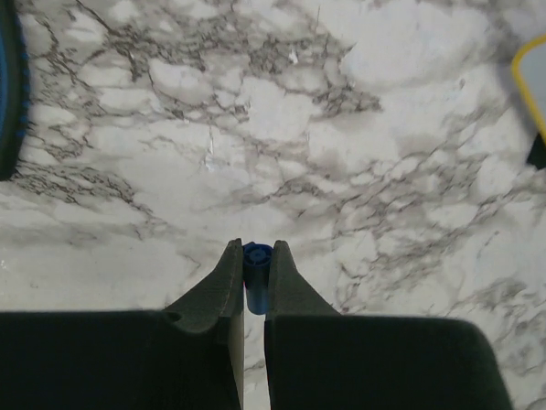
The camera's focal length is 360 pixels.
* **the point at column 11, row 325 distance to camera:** 0.03 meters
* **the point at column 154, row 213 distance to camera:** 0.22 meters
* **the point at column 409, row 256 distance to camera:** 0.33 meters
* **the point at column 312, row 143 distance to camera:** 0.27 meters
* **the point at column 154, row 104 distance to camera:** 0.22 meters
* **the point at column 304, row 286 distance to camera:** 0.09 meters
